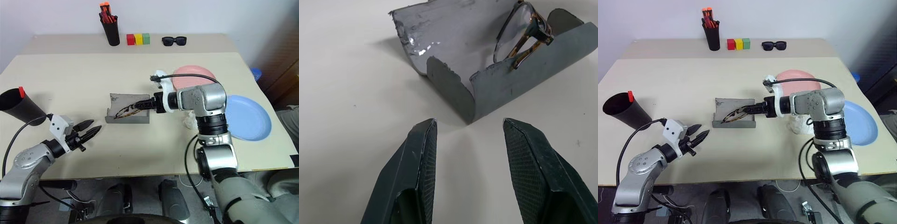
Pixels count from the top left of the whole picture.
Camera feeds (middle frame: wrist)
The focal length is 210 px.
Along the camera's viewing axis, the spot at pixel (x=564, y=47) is 16.7 cm out.
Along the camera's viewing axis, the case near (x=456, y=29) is 20.0 cm out.
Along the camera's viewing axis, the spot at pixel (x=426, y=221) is 6.8 cm out.
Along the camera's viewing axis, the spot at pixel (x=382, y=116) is 14.3 cm out.
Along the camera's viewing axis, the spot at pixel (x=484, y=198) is 10.6 cm out.
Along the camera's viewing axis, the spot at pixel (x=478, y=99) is 13.1 cm out.
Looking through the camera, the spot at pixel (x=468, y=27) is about 20.4 cm away.
